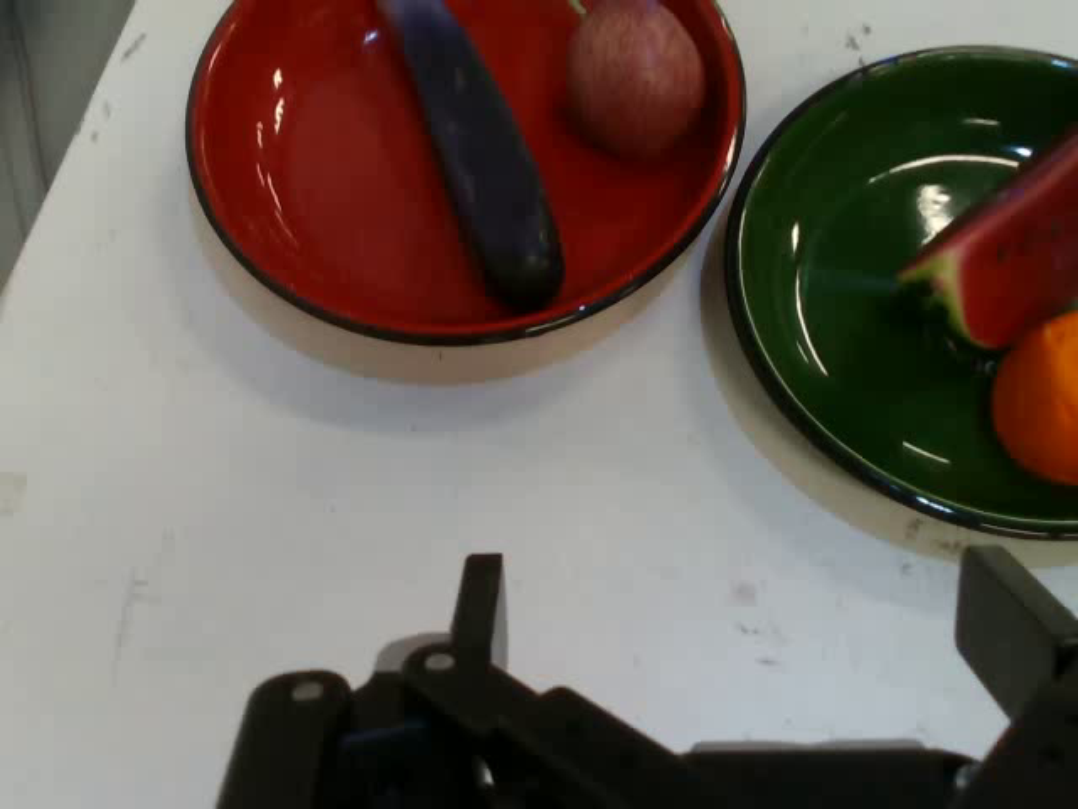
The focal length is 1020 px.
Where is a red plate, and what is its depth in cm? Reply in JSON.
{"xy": [315, 176], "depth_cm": 47.6}
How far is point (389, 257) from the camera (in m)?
0.456
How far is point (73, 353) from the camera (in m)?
0.447
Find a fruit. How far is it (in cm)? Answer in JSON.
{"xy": [637, 85], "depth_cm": 42.5}
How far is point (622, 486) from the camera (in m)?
0.410
